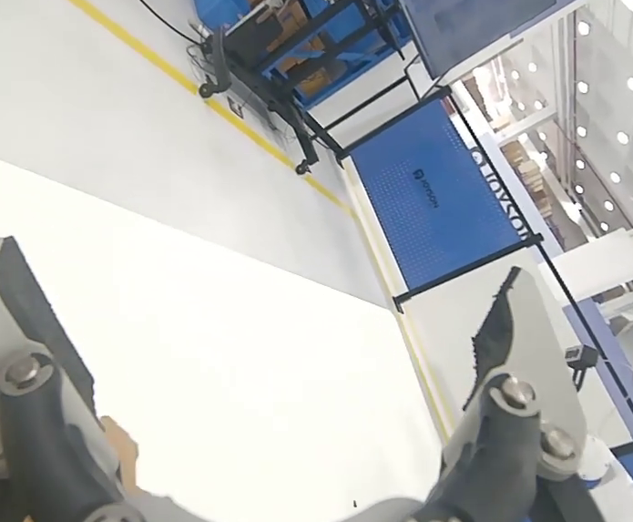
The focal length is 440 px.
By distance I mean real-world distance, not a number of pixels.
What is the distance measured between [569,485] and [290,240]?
2258 millimetres

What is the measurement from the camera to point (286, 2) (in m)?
2.622

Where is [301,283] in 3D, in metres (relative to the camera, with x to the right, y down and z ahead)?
(-0.023, 0.035, 0.668)

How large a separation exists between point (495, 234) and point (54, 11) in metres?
3.088

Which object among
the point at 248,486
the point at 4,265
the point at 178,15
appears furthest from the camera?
the point at 178,15

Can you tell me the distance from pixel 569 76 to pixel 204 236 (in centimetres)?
544.3

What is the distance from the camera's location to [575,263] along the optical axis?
17.074 ft

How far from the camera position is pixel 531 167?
5747mm

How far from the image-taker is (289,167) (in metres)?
2.831

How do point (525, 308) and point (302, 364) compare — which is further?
point (302, 364)

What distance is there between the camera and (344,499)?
20.56 inches

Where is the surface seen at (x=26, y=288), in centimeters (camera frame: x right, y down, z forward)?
(-6.6, 0.6, 9.3)

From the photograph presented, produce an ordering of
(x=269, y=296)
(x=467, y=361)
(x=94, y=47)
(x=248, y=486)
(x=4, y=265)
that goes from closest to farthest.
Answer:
(x=4, y=265), (x=248, y=486), (x=269, y=296), (x=94, y=47), (x=467, y=361)

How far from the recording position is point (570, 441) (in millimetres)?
85

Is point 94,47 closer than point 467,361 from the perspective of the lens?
Yes

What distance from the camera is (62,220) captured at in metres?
0.307

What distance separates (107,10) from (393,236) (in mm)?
2725

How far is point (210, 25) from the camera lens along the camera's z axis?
104.42 inches

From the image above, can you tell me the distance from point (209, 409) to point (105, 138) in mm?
1263

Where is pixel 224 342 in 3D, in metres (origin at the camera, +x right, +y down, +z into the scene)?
(-0.092, 0.082, 0.432)

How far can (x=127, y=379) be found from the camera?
303mm

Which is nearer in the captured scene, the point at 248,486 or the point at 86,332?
the point at 86,332

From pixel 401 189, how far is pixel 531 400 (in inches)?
152.70
